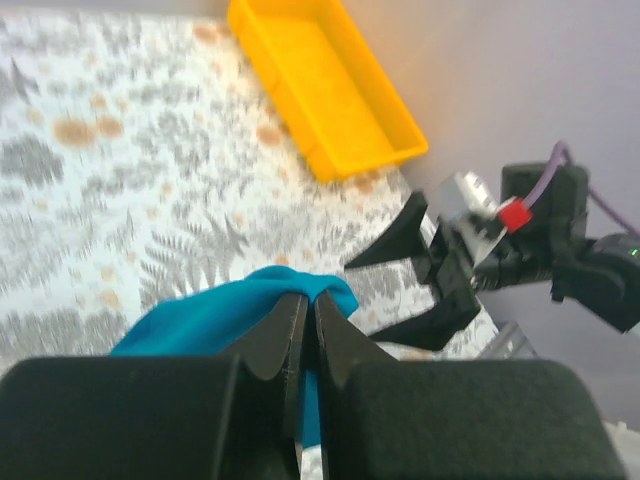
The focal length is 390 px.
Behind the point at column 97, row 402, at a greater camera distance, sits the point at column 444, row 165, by 69.1 cm.
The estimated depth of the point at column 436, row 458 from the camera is 2.9 cm.
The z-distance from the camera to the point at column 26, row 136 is 42.1 cm.
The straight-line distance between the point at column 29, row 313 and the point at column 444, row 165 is 65.7 cm.
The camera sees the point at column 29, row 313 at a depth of 35.9 cm.
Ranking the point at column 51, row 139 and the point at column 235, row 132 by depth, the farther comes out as the point at column 235, row 132.
